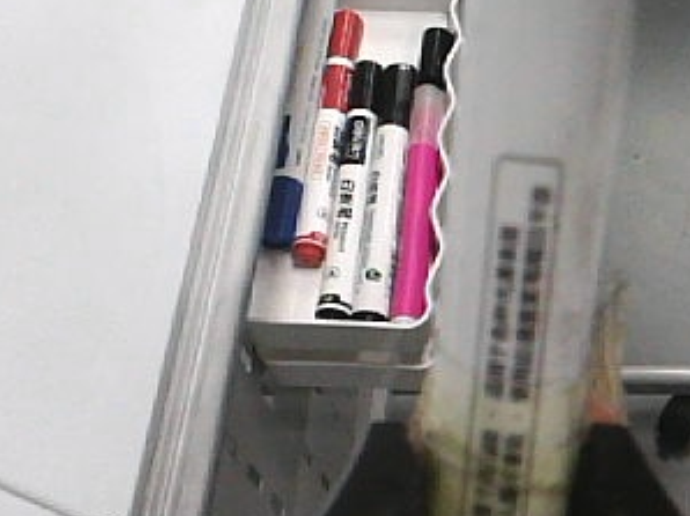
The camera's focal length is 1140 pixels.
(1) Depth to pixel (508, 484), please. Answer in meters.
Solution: About 0.102 meters from the camera.
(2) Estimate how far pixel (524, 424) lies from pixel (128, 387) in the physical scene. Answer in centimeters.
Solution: Just about 22.4 centimeters.
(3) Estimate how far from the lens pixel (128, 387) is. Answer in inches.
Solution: About 12.3 inches from the camera.
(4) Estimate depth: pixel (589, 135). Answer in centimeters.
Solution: Roughly 9.5 centimeters from the viewpoint.
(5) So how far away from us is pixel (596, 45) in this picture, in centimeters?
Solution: The depth is 9.2 centimeters.
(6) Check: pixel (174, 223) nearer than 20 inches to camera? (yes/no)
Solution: Yes
